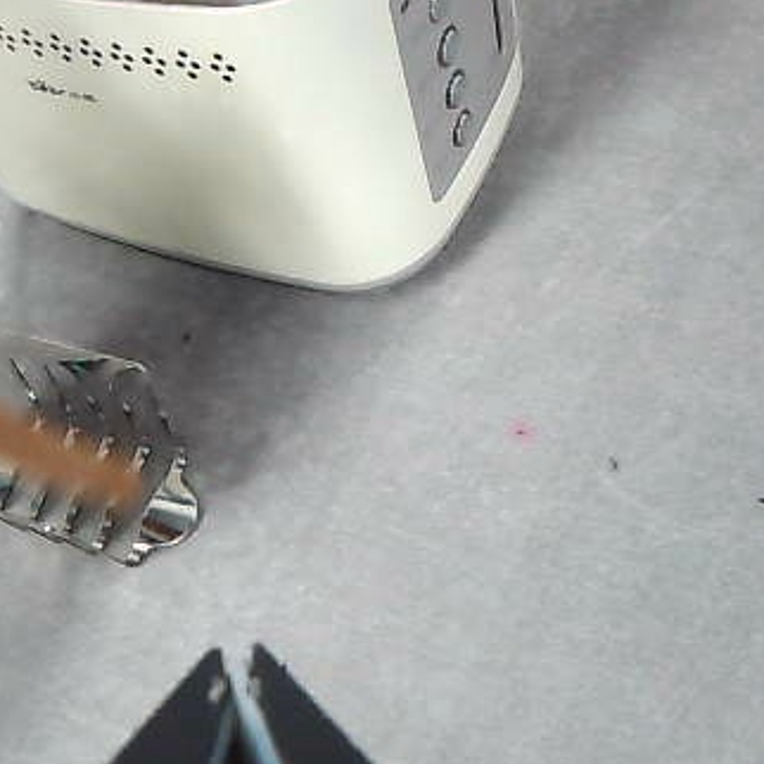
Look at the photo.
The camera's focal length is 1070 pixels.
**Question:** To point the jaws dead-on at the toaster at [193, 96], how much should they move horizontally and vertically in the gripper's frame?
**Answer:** 1.6 cm to the left, 5.8 cm up

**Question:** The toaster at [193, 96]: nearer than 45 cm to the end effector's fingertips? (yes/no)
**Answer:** Yes

